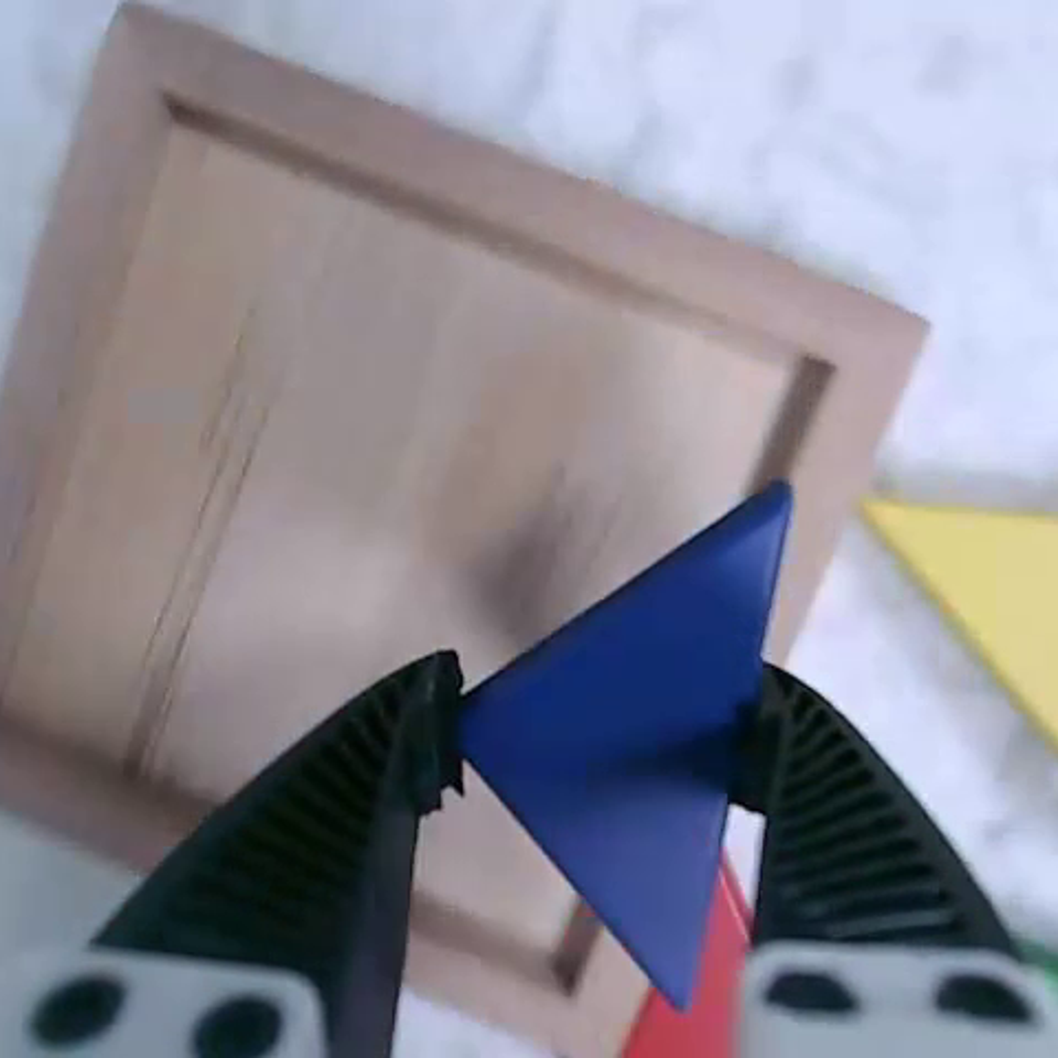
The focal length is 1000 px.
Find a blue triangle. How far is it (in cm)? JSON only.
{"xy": [602, 737], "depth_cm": 11.5}
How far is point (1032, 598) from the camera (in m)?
0.143
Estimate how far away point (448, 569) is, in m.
0.154
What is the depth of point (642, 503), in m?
0.149
